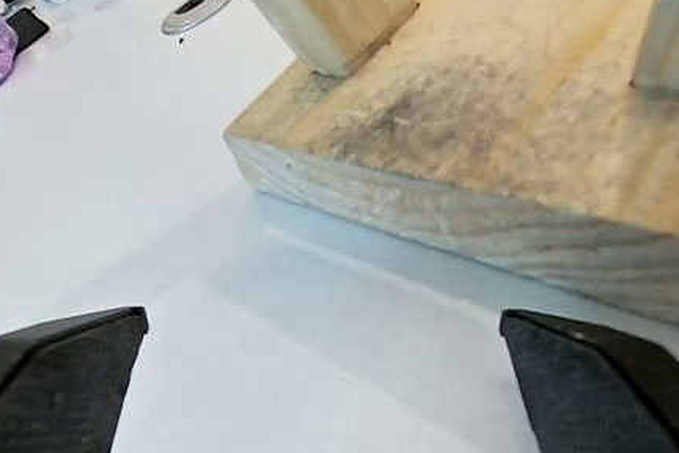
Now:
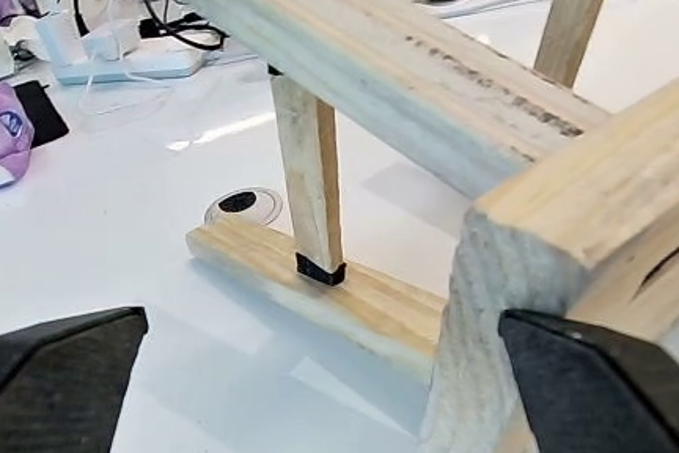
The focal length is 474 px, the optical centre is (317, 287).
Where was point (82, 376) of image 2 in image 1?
on the gripper
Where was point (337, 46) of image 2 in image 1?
out of view
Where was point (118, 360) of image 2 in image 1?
on the gripper
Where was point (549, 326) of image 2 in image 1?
on the gripper
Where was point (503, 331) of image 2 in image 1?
on the gripper
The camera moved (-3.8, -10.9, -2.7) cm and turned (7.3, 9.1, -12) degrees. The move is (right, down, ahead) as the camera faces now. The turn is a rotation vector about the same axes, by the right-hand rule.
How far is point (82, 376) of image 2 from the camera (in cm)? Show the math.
In image 1: it moves with the camera, so can't triangulate
Depth: about 7.7 cm
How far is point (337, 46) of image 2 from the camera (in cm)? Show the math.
In image 1: out of view, so can't triangulate
Depth: about 11.6 cm
